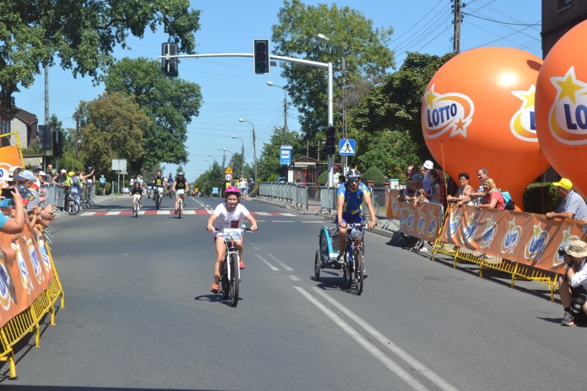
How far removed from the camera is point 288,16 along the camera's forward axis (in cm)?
6700

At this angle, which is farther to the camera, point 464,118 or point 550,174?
point 550,174

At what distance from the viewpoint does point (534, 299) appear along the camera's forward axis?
11.7m

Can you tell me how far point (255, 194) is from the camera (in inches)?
2761

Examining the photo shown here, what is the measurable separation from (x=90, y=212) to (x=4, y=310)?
29454 mm

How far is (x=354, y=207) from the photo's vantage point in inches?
481

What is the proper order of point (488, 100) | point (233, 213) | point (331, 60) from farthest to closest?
point (331, 60)
point (488, 100)
point (233, 213)

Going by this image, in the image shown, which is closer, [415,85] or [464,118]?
[464,118]

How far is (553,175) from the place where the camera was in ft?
90.2

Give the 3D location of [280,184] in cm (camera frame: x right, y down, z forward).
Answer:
(-84, -67, 4916)

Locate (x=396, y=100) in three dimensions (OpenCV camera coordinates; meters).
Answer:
(4.42, -4.09, 33.72)

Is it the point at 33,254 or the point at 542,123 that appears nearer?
the point at 33,254

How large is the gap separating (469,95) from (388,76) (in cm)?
1503

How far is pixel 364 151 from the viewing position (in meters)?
61.0

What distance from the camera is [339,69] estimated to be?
213 ft

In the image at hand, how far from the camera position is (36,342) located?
7.76m

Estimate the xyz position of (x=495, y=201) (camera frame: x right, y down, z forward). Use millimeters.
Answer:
(3971, 115, 15500)

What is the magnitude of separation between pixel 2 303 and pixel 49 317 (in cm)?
268

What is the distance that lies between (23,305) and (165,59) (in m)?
19.1

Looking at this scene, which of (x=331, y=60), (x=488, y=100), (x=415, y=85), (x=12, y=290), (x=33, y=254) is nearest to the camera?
(x=12, y=290)

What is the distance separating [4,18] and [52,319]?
24.5 metres

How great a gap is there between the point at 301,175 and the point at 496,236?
52.6 m

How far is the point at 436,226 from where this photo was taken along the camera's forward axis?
1814cm
